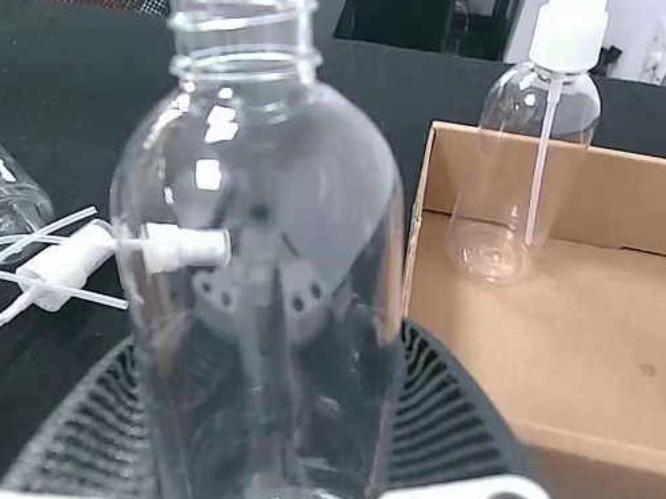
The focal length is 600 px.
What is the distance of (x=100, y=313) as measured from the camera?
245mm

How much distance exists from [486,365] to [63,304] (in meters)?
0.18

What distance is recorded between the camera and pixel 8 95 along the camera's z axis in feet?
1.22

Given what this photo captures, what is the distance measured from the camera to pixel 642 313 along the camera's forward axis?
0.30 m

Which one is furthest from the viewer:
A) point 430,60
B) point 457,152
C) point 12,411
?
point 430,60

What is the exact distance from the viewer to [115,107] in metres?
0.37

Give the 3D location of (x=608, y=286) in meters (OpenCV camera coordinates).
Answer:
(0.138, 0.018, 0.312)

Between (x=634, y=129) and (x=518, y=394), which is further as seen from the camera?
(x=634, y=129)

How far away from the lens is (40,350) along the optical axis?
0.748ft

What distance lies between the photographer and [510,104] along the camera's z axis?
0.844 ft

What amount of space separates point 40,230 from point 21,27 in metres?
0.25

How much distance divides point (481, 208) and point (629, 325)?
0.288ft

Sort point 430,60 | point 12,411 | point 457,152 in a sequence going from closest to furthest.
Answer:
point 12,411
point 457,152
point 430,60

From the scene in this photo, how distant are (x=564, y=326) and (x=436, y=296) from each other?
59 millimetres

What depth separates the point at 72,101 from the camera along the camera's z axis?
371 mm

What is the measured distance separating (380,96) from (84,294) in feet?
0.86

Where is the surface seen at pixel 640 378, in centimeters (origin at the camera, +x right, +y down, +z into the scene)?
(13.6, 5.7, 27.8)

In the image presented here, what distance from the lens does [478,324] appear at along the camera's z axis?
0.934ft

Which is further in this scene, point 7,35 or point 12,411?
point 7,35

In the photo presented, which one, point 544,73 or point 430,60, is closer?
point 544,73

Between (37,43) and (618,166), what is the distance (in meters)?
0.38

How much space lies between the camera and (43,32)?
0.43 meters

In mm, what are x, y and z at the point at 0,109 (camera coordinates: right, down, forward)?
(-204, -86, 361)
